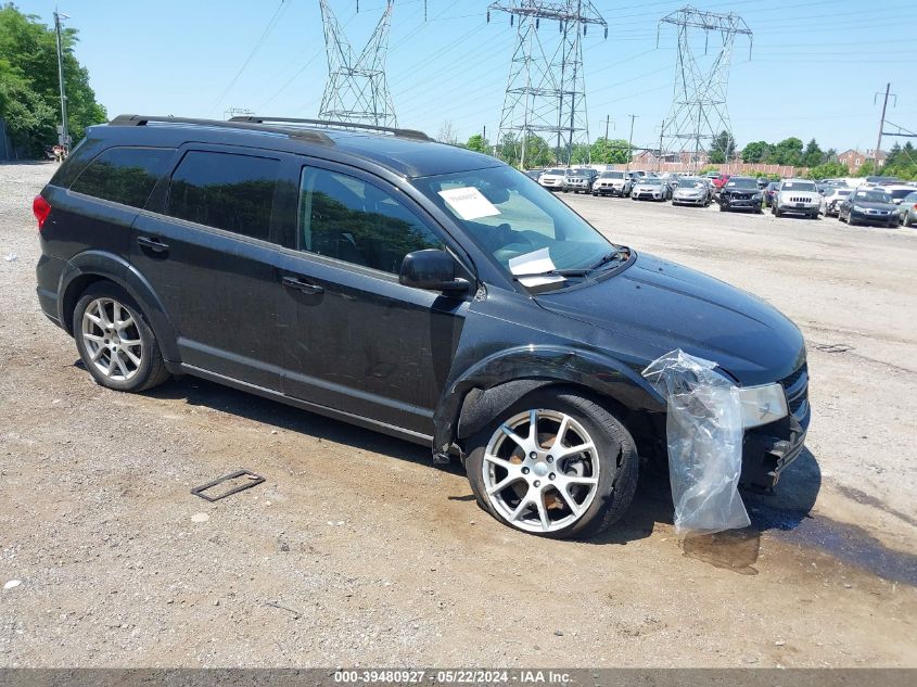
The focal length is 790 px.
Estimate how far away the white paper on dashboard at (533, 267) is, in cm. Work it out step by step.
Endpoints: (508, 261), (565, 280)
Actual span ≈ 32.3 cm
Span in pixels = √((565 - 508)² + (280 - 261)²) = 60 px
Depth = focal length · actual span / span in pixels = 790 · 32.3 / 60 = 425.3 cm
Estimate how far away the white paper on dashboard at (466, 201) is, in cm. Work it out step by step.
Endpoints: (438, 191), (500, 213)
Actual span ≈ 37.2 cm
Span in pixels = √((500 - 438)² + (213 - 191)²) = 66 px
Depth = focal length · actual span / span in pixels = 790 · 37.2 / 66 = 445.3 cm
